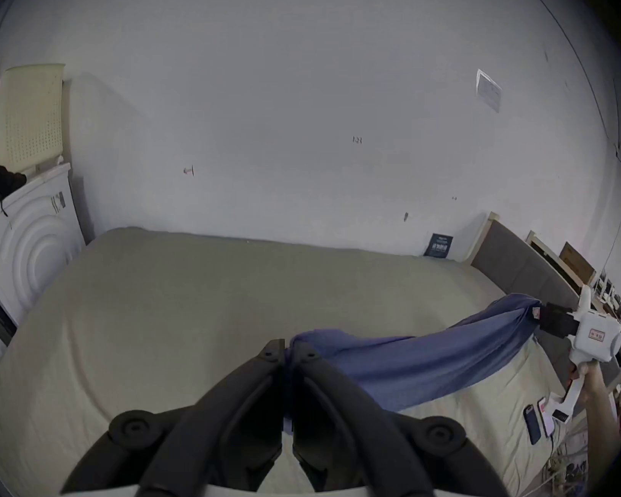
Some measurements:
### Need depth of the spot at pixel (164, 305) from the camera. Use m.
0.480 m from the camera.

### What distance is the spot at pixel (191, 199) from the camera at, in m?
It's roughly 0.791 m from the lens.

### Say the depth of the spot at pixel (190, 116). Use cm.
The spot at pixel (190, 116) sits about 61.9 cm away.

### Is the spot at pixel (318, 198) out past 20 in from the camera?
yes

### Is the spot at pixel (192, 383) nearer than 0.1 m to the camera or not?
no

